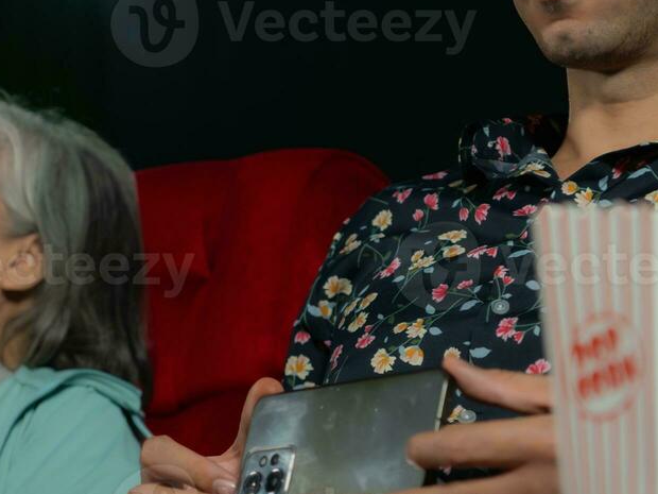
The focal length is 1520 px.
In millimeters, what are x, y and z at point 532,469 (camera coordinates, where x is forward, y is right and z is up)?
(739, 98, -107)

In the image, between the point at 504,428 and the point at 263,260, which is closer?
the point at 504,428

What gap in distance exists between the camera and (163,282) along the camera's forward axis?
185 centimetres

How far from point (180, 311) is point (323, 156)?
277 millimetres

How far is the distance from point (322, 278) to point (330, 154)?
399 millimetres

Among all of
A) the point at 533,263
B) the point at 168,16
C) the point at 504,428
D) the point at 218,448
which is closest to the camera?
the point at 504,428

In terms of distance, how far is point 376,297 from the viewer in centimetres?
124

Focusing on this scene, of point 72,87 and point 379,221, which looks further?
point 72,87

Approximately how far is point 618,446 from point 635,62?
748mm

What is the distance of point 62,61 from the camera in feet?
8.38

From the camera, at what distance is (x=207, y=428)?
1.66 metres

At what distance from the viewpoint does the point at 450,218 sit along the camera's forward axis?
128cm

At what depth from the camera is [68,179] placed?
190 centimetres

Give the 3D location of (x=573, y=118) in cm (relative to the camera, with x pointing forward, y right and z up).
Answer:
(131, 21, 11)

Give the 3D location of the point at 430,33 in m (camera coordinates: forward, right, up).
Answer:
(2.14, 0.14, 0.30)

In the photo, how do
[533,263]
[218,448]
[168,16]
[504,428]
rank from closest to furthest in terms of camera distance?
[504,428]
[533,263]
[218,448]
[168,16]

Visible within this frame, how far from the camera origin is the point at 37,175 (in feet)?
6.20

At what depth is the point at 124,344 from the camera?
1.81 metres

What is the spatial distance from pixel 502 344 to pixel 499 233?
0.45ft

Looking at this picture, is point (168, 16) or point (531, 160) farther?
point (168, 16)

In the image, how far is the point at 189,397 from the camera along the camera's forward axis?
176cm

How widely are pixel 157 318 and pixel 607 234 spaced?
1.32 m

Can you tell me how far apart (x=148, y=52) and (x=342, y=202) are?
0.85m
